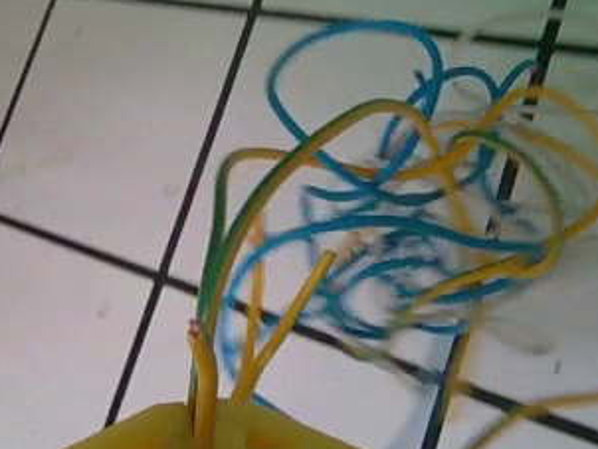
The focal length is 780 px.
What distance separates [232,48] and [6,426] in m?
0.159

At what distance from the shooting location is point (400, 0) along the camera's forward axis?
0.836 feet

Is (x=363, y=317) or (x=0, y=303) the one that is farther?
(x=0, y=303)

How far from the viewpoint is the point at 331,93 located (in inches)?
10.13

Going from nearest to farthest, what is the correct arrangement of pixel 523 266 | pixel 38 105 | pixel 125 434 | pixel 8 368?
pixel 125 434 < pixel 523 266 < pixel 8 368 < pixel 38 105

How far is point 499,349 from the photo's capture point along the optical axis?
0.221 m

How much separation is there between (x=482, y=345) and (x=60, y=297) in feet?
0.485

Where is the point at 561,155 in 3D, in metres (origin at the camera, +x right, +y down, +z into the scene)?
(0.071, -0.020, 0.226)

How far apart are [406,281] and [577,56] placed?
80mm

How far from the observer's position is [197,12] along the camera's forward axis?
286 mm

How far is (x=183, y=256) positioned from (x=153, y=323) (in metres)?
0.025

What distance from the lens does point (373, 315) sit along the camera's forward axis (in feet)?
0.773

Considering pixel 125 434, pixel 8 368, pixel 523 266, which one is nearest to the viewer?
pixel 125 434

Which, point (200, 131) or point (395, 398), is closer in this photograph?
point (395, 398)

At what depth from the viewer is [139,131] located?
0.933ft

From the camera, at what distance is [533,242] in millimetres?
224

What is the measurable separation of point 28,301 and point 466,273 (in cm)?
15.9

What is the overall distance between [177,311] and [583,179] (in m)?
0.129

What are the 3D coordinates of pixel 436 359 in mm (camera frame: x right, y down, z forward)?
(37, 37, 226)

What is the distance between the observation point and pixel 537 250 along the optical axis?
0.727 ft

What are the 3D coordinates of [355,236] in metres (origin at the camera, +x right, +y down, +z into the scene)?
(0.016, 0.003, 0.243)

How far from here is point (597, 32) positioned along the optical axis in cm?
22.9
